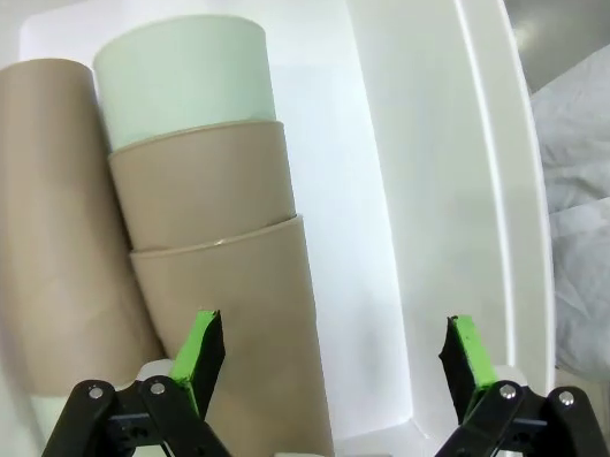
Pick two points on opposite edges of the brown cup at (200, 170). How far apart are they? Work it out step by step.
Real span ≈ 4.1 cm
Endpoints: (193, 129), (214, 239)
Apparent span = sqrt((214 - 193)^2 + (239 - 129)^2) = 112 px
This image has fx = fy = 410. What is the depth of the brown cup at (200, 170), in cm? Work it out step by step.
Distance = focal length * real span / apparent span = 410 * 4.1 / 112 = 15.0 cm
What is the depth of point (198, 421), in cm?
7.8
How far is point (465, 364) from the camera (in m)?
0.102
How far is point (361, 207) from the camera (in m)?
0.256
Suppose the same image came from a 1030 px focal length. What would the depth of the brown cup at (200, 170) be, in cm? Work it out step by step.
Distance = focal length * real span / apparent span = 1030 * 4.1 / 112 = 37.7 cm
